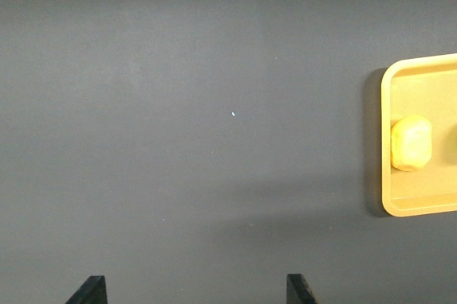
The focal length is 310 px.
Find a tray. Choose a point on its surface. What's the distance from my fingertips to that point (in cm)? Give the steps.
Where the fingertips would meet: pixel (197, 295), depth: about 16.4 cm
Tray: pixel (427, 87), depth: about 51.7 cm
Ahead = object depth - fingertip depth = 51.7 - 16.4 = 35.3 cm
Right of the fingertips: about 36.7 cm
Down from the fingertips: about -21.7 cm
Total distance = sqrt(ahead^2 + right^2 + down^2) = sqrt(35.3^2 + 36.7^2 + (-21.7)^2) = 55.4 cm
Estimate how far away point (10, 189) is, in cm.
54.7
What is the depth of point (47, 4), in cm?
48.4
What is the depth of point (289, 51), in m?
0.503
